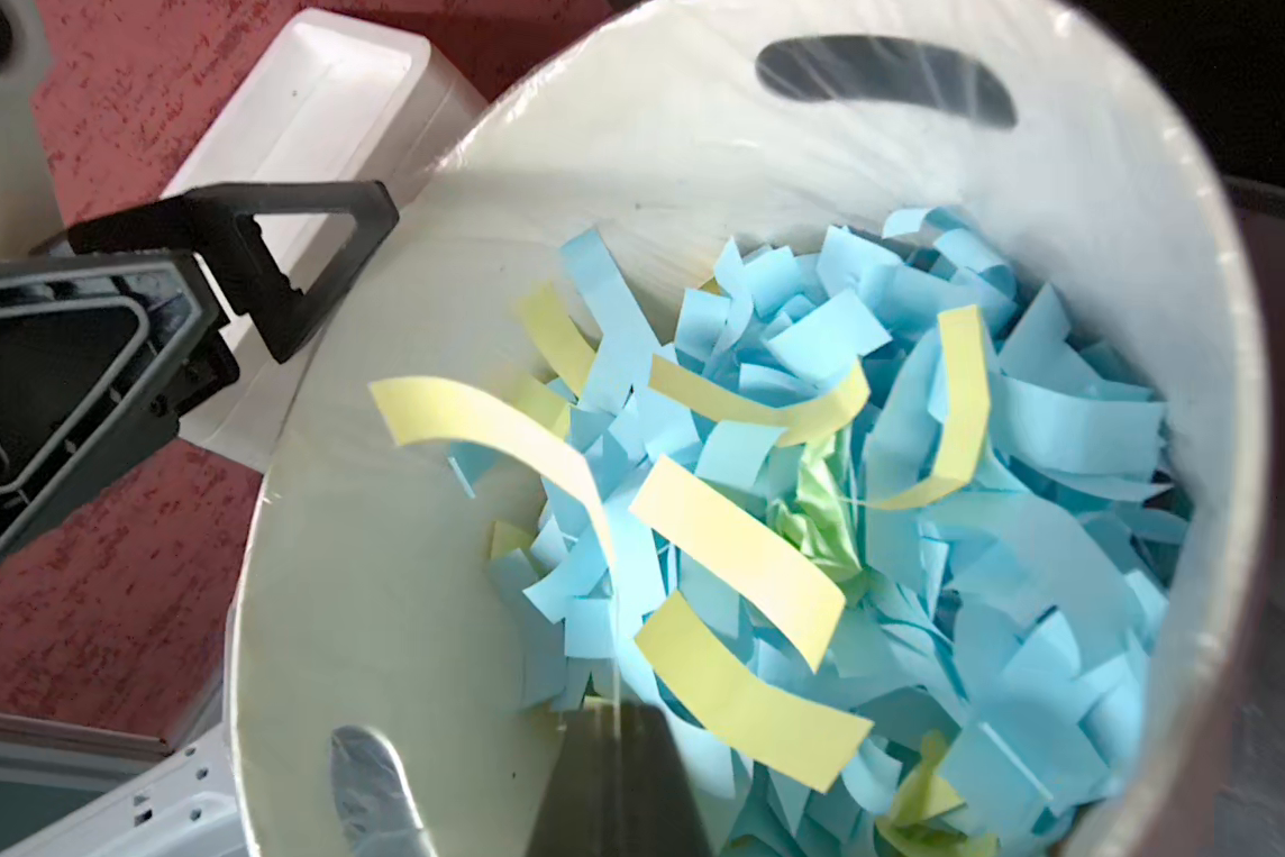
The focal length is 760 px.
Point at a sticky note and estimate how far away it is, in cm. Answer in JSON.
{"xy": [790, 735], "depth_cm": 18.1}
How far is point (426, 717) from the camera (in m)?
0.256
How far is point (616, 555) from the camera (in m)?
0.251
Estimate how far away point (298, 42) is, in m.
0.585
